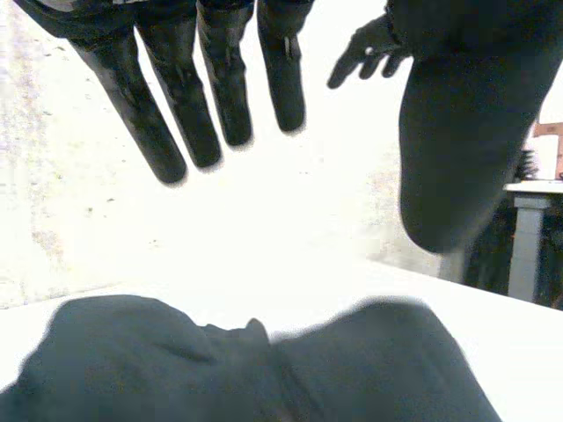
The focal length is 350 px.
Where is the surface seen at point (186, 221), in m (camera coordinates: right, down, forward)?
(-0.208, 0.018, 0.753)

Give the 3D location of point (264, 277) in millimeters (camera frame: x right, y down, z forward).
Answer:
(-38, 133, 723)

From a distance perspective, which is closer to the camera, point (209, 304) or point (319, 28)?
point (209, 304)

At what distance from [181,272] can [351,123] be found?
676 millimetres

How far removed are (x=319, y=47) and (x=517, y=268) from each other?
1258mm

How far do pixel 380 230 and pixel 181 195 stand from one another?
29.85 inches

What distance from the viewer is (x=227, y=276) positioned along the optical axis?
73.0 cm

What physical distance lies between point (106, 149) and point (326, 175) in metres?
0.60

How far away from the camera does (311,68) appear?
36.77 inches

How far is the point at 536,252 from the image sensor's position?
142.1 centimetres

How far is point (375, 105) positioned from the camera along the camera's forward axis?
1134 millimetres

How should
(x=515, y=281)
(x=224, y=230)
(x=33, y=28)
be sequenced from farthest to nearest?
1. (x=515, y=281)
2. (x=224, y=230)
3. (x=33, y=28)

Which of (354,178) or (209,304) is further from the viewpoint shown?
(354,178)

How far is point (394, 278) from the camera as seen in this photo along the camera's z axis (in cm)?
72.8

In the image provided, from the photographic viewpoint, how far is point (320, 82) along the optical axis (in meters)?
0.96

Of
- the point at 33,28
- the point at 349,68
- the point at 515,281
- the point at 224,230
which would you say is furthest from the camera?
the point at 515,281

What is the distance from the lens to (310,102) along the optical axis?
0.94m

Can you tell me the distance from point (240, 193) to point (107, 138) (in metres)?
0.31

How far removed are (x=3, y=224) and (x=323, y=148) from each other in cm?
75.4

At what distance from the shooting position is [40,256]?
1.920ft

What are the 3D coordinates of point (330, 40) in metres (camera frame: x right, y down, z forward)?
(0.134, -0.488, 0.962)

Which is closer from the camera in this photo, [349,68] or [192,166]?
[349,68]

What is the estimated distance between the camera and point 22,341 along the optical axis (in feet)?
1.53
